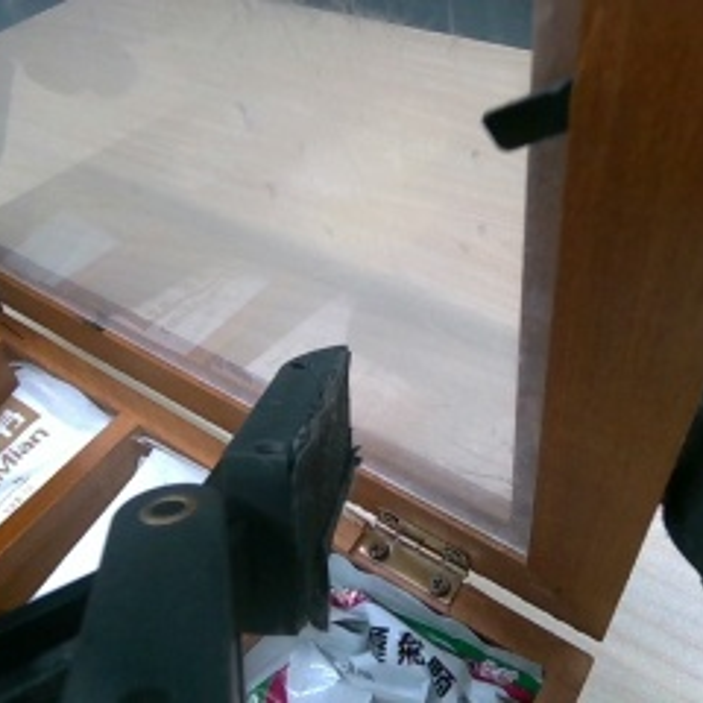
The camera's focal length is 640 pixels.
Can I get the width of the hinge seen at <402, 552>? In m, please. 0.013m
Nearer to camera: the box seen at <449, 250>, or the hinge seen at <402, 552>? the box
